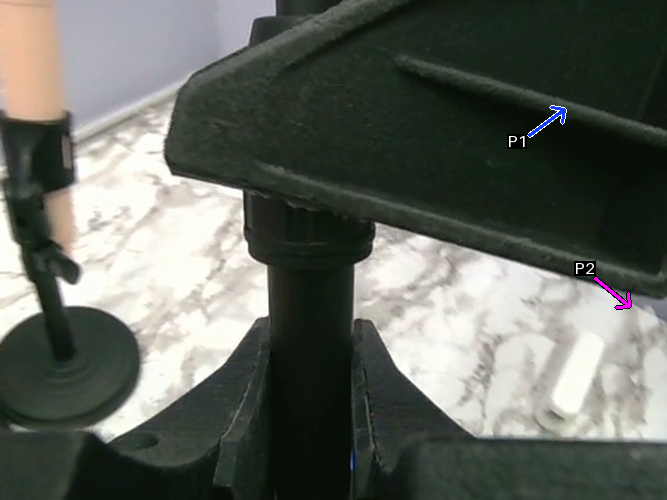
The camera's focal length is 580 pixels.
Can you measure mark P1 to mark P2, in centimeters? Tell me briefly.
Roughly 64.5 centimeters in a straight line.
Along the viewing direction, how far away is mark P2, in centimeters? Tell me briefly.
I'd estimate 65.0 centimeters.
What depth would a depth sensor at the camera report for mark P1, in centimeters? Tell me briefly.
Its depth is about 8.7 centimeters.
